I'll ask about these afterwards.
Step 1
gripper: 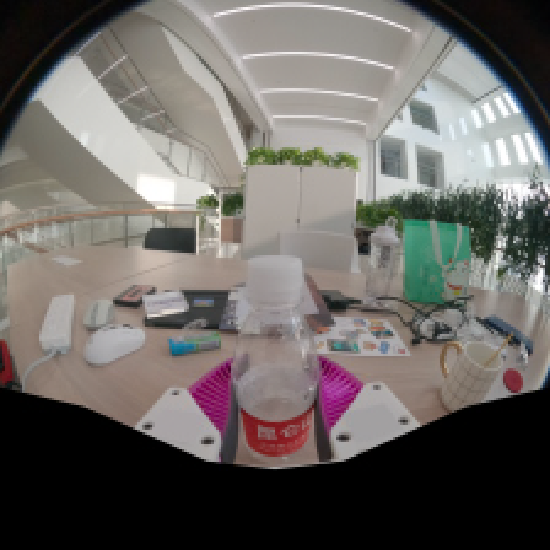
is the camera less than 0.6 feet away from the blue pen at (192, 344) No.
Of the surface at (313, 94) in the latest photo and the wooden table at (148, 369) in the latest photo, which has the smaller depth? The wooden table at (148, 369) in the latest photo.
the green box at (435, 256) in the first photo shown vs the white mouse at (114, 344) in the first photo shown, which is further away The green box.
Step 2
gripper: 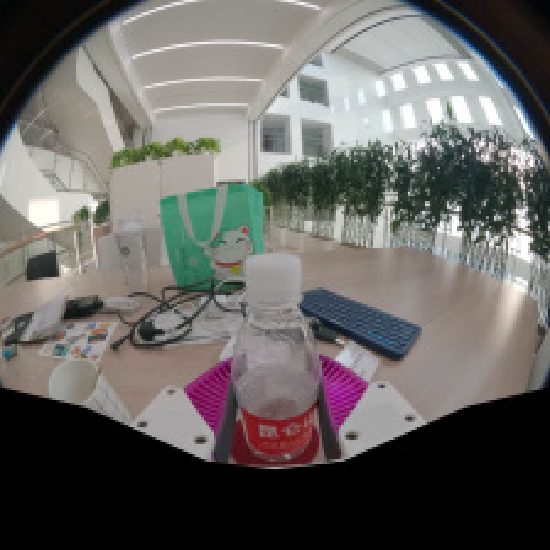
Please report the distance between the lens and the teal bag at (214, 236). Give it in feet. 1.5 feet.
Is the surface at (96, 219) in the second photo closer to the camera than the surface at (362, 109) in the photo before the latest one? Yes.
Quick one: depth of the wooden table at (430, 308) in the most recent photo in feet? 1.3 feet.
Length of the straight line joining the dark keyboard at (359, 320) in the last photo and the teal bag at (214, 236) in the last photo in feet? 1.1 feet.
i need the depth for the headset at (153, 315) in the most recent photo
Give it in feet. 1.2 feet.
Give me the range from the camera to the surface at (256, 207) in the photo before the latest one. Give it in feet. 9.3 feet.
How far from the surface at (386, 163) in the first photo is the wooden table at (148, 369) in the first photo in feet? 24.3 feet.
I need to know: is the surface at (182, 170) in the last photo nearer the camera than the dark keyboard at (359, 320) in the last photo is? No.
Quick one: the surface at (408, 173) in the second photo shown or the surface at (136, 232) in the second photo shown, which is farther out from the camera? The surface at (408, 173) in the second photo shown.
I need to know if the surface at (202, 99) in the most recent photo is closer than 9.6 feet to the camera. No.
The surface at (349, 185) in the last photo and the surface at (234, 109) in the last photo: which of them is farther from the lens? The surface at (234, 109) in the last photo.
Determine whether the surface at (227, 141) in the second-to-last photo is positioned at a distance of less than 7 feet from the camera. No.
